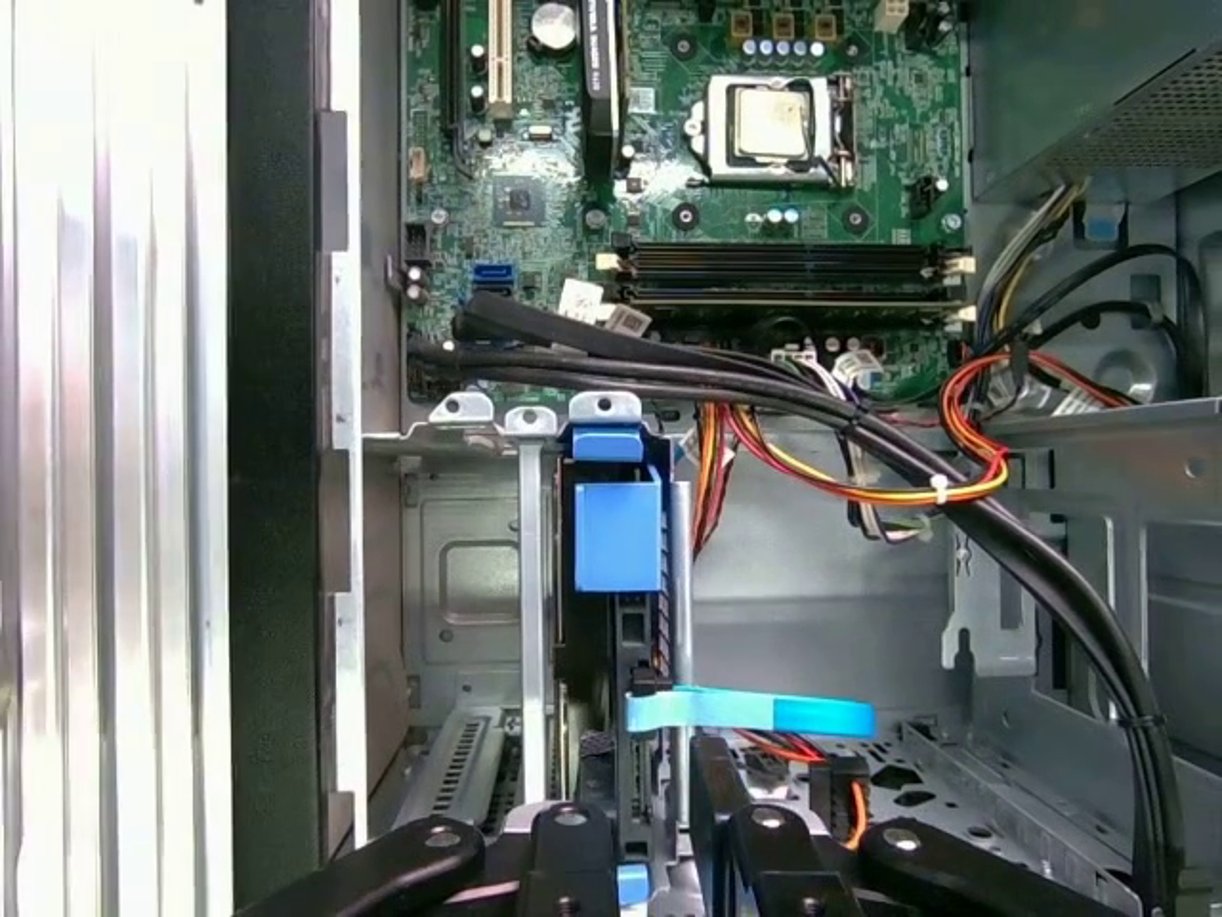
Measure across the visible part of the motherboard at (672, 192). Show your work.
Real size ~ 24.4 cm
Edge pixels: (403, 192), (963, 192)
Apparent size = 963 - 403 = 560 px
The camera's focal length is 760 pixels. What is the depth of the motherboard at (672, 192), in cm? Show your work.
Distance = focal length * real size / apparent size = 760 * 24.4 / 560 = 33.1 cm
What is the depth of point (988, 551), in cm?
24.7
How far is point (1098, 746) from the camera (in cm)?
25.3
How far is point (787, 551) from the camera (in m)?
0.340
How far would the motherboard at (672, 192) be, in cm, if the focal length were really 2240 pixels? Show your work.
Distance = focal length * real size / apparent size = 2240 * 24.4 / 560 = 97.6 cm
